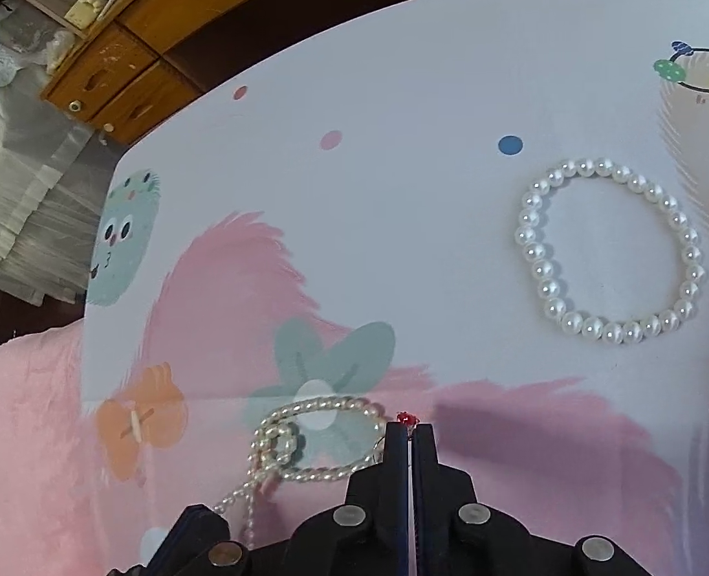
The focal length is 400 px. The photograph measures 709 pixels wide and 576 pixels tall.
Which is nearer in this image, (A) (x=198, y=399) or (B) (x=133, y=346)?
(A) (x=198, y=399)

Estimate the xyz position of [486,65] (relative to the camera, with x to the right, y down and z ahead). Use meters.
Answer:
(0.065, -0.122, 0.181)

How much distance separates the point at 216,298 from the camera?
0.706 ft

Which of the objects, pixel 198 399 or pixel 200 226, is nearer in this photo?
pixel 198 399

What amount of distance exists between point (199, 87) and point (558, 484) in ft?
3.267

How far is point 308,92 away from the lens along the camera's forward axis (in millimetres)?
233

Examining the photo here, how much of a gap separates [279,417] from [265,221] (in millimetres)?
104

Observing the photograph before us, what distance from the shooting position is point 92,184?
3.210 ft

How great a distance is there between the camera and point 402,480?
8.6cm

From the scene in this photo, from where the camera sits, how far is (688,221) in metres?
0.117

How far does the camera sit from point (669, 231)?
0.396 feet

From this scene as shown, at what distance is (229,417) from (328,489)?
67 millimetres

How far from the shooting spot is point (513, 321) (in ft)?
0.464

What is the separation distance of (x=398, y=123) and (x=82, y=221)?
4.455ft

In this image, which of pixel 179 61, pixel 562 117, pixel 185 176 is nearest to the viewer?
pixel 562 117

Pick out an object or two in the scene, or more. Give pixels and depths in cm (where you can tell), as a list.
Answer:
- table [453, 89]: 18.5 cm
- ring [405, 418]
- bracelet [608, 248]
- necklace [317, 442]

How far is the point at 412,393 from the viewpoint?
0.495 ft

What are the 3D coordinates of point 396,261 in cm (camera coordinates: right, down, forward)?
(1.8, -1.1, 17.0)
